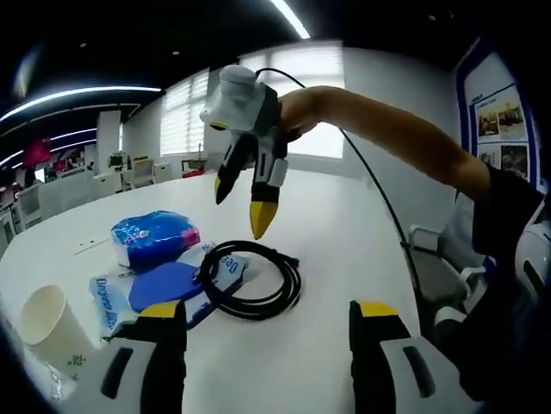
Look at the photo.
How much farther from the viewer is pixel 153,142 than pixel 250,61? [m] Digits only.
1.67

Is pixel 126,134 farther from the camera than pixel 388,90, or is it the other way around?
pixel 126,134

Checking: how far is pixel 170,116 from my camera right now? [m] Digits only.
3.26

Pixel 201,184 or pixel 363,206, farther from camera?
pixel 201,184

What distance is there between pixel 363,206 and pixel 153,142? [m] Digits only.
5.03

